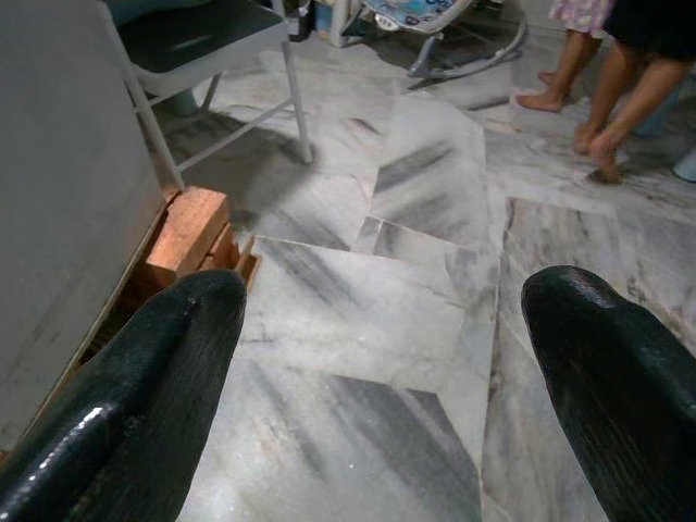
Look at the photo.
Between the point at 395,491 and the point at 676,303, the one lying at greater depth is the point at 676,303.
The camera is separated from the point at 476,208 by 117.0 cm.
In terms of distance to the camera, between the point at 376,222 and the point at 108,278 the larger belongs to the point at 376,222.
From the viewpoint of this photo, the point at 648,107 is 115.0 cm away.
